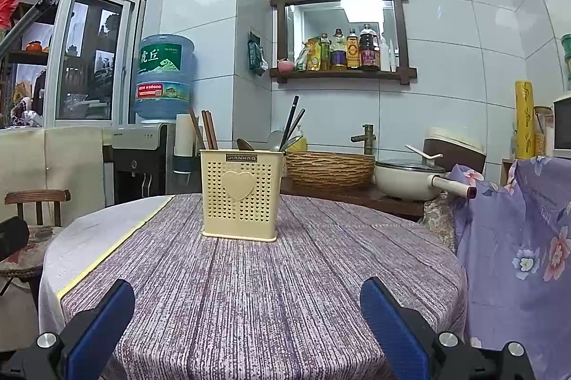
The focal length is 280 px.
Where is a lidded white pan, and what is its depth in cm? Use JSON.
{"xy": [406, 178], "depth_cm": 84.1}
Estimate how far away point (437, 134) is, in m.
0.971
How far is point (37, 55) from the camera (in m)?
0.884
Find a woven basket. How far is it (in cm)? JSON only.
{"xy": [329, 170], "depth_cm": 101.2}
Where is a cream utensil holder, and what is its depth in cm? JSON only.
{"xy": [240, 193], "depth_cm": 48.0}
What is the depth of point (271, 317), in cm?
26.3
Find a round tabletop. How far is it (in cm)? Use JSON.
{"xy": [259, 308], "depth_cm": 28.1}
